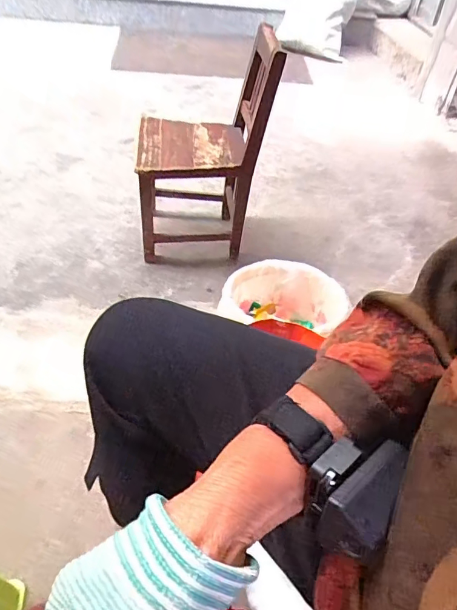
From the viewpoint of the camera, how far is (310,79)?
7.132ft

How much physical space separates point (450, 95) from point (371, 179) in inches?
22.48

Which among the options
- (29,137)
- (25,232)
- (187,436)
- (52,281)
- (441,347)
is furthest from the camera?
(29,137)

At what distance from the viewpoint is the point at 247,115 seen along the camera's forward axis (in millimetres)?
1140

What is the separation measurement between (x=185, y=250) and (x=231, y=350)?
0.863 metres

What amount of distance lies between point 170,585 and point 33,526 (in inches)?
25.24

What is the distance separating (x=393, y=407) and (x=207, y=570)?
14.5 centimetres

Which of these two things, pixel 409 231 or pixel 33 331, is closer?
pixel 33 331

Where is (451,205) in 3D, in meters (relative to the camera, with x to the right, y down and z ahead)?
(0.745, -0.332, 1.497)

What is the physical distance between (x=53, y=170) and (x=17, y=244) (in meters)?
0.439

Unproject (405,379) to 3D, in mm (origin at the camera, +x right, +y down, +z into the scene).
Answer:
(110, 46, 277)

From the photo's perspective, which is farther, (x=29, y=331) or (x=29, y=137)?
(x=29, y=137)

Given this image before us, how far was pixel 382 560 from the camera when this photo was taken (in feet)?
0.737

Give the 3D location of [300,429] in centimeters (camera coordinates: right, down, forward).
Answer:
(4.3, 7.4, 26.6)

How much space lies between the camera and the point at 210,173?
43.63 inches

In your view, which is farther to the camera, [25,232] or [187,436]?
[25,232]

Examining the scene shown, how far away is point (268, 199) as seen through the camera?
150.1cm

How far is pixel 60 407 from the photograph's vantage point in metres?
0.894

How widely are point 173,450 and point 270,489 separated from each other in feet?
0.697

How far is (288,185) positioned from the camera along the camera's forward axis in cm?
155.0

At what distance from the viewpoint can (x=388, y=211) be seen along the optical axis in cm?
146.8

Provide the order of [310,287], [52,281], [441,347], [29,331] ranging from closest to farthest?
1. [441,347]
2. [310,287]
3. [29,331]
4. [52,281]

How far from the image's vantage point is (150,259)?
125.1 centimetres
